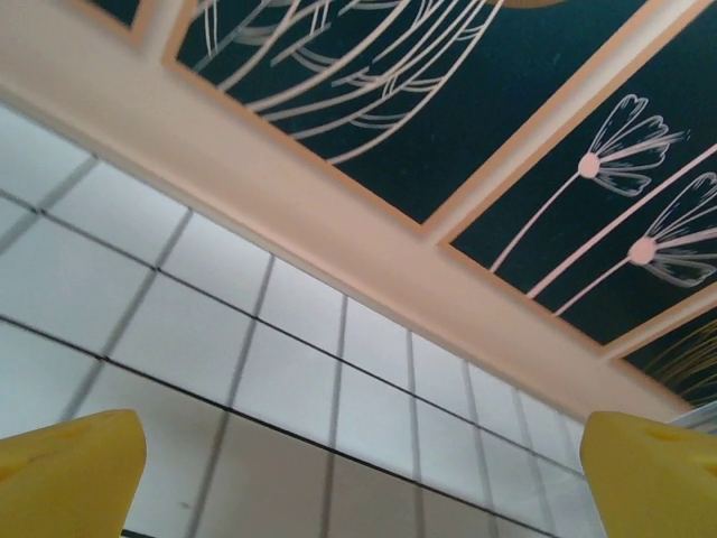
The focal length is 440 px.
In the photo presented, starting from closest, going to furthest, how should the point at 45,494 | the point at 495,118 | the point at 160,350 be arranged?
1. the point at 45,494
2. the point at 160,350
3. the point at 495,118

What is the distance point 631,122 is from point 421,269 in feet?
0.884

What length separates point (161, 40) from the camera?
1.318ft

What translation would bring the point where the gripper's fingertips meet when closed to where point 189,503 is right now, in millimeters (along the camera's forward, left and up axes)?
(199, 112, -120)

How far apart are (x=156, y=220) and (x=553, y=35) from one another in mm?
404

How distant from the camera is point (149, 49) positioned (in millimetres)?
407

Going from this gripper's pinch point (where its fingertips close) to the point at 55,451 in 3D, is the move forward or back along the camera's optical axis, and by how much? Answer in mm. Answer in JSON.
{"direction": "back", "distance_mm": 21}

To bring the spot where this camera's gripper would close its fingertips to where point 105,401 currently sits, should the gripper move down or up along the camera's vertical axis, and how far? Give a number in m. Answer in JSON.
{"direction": "down", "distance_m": 0.055}

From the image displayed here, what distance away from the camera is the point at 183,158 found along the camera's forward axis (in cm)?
47.2

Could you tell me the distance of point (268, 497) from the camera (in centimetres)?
32.7

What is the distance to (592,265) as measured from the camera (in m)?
0.547

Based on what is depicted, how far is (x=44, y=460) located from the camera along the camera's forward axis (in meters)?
0.070

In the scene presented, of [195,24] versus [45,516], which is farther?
[195,24]

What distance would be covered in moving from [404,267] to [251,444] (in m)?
0.292

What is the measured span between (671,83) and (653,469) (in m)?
0.463

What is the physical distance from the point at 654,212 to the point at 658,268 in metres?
0.089

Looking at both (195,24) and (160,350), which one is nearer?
(160,350)

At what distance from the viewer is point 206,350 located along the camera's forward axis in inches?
14.72

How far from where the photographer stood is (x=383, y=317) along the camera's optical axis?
0.555 m

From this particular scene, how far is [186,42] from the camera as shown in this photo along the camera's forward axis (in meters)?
0.402

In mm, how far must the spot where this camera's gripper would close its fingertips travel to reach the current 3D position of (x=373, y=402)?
374

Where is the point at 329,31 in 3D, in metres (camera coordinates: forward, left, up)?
(0.393, 0.024, 0.214)

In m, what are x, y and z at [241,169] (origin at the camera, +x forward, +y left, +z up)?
(0.480, 0.125, 0.110)

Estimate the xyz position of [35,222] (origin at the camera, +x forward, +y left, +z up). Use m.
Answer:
(0.351, 0.257, 0.039)

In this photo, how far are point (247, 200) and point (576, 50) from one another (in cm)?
35.9

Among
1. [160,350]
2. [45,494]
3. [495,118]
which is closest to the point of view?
[45,494]

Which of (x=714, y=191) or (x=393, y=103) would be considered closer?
(x=393, y=103)
